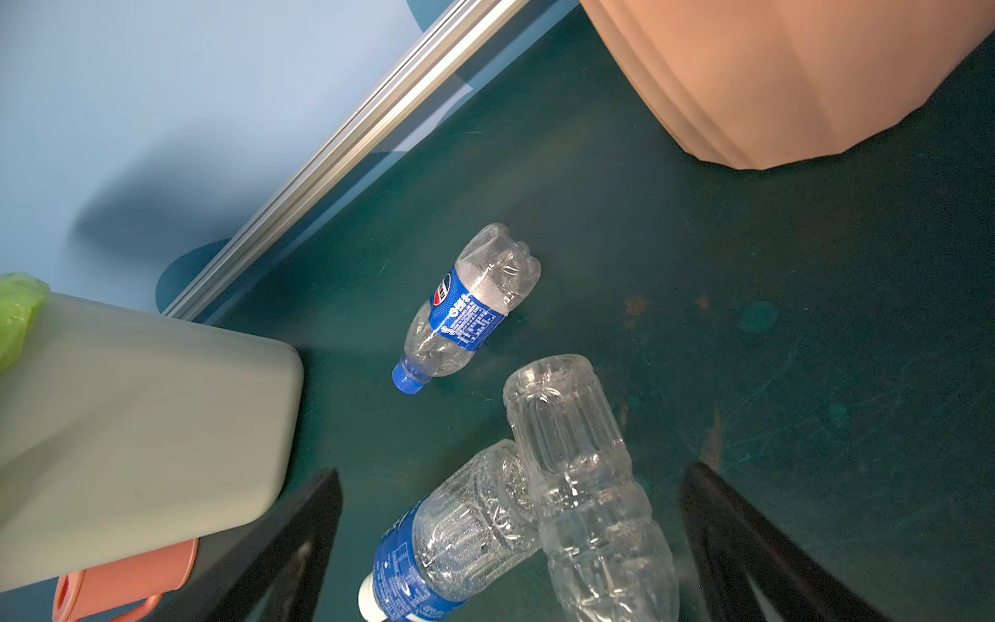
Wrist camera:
Best lateral move for the gripper to line up with the Pepsi bottle at pixel (462,307): left.
The gripper lines up with the blue-labelled bottle at pixel (452,542) by moving to the left.
Sliding the blue-labelled bottle at pixel (452,542) over to the Pepsi bottle at pixel (462,307) would move it in the image in this vertical direction: up.
